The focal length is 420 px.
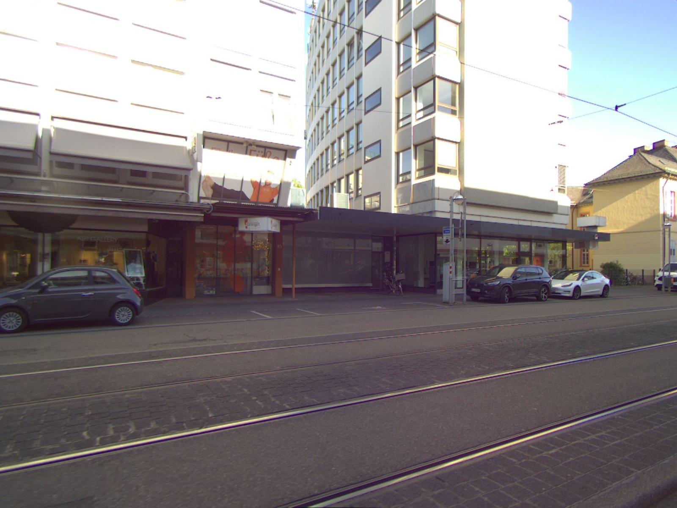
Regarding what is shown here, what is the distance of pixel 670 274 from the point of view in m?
28.3

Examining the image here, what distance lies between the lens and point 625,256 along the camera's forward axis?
3673 cm

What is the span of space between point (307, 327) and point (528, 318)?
5653 millimetres

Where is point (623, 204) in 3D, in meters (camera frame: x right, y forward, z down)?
(25.06, 36.89, -4.15)

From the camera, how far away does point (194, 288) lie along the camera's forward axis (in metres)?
18.1

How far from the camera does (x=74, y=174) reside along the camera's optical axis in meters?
14.0

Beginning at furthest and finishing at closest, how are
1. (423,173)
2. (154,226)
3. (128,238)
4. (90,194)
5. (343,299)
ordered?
(128,238)
(423,173)
(343,299)
(154,226)
(90,194)

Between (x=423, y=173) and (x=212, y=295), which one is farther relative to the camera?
(x=423, y=173)

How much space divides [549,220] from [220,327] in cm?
2467

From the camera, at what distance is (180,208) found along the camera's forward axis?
546 inches

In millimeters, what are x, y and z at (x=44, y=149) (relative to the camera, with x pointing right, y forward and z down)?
(-9347, 13185, -3199)

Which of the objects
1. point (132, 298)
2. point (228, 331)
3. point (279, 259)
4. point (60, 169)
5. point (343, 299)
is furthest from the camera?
point (279, 259)

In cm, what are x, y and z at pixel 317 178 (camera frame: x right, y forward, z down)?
(-195, 3842, -668)

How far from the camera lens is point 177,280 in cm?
1764

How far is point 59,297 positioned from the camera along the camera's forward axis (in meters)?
9.88

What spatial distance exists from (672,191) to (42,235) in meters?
44.9

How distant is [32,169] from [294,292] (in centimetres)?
1083

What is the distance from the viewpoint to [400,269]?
2555 centimetres

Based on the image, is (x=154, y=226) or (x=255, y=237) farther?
(x=255, y=237)

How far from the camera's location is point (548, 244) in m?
29.7

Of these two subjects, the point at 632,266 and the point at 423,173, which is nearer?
the point at 423,173

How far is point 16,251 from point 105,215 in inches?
480

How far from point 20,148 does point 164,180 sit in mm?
4418
